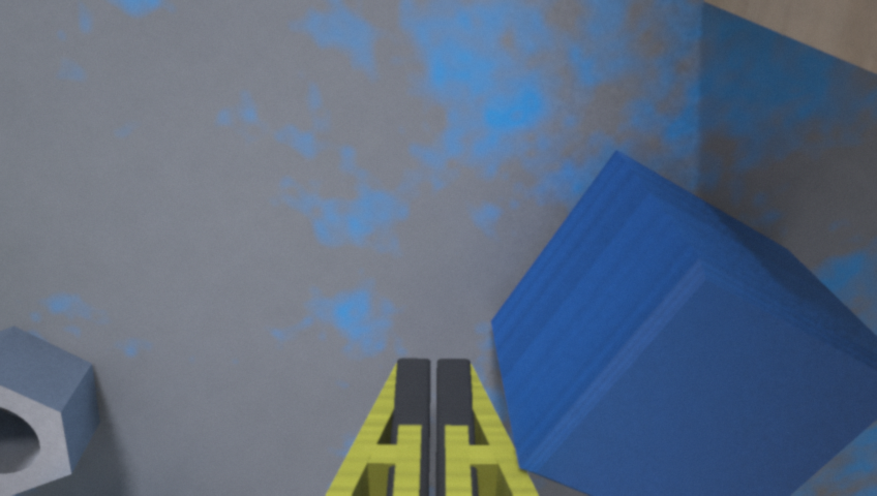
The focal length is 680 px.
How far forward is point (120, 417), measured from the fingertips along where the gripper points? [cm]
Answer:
0.7 cm
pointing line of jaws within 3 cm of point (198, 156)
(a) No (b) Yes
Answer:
a
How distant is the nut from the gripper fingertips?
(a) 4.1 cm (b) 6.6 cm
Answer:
b
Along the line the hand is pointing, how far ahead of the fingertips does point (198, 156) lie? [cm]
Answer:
1.0 cm
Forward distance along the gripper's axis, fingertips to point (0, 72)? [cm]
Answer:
0.9 cm
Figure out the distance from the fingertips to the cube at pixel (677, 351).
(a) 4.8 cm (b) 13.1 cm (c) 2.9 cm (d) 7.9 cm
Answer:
a
